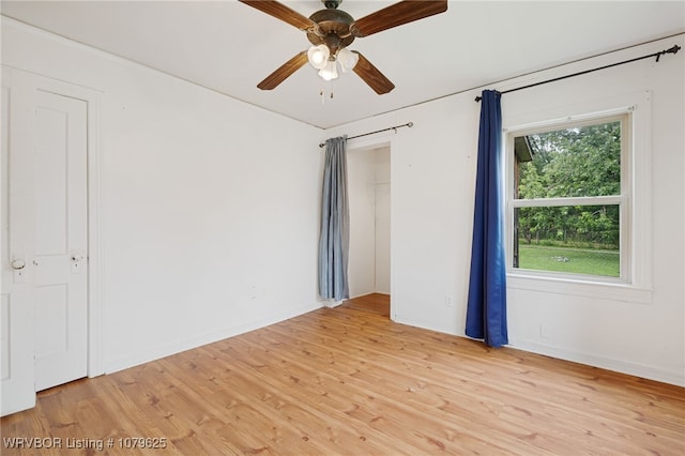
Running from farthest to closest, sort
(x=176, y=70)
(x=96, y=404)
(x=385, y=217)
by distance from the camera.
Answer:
(x=385, y=217) → (x=176, y=70) → (x=96, y=404)

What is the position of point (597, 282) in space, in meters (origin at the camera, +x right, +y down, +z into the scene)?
(2.26, 0.48, 2.70)

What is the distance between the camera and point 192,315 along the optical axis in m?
3.07

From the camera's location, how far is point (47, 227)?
228 centimetres

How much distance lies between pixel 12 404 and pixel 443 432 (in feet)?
8.98

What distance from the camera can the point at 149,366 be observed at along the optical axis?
265 centimetres

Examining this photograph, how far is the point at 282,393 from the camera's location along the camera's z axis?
2.23 m

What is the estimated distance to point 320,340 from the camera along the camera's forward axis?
10.6 feet

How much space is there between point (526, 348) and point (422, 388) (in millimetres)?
1357

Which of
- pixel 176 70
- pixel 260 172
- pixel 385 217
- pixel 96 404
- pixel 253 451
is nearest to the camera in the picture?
pixel 253 451

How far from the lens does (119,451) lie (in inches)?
65.3

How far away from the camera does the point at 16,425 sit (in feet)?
6.07

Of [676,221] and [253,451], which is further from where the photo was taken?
[676,221]

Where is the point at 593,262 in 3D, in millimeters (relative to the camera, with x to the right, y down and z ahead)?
(2296, 318, 2789)

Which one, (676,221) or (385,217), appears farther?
(385,217)

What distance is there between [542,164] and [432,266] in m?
1.52

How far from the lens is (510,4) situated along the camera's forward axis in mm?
1982

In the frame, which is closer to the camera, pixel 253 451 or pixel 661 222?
pixel 253 451

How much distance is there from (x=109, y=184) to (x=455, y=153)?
11.0 ft

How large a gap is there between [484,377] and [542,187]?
6.25 ft

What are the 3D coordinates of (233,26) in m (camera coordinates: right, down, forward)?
(-0.78, -1.45, 2.19)

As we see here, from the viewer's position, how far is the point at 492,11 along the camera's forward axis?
2039mm

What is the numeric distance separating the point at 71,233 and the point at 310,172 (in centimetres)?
278
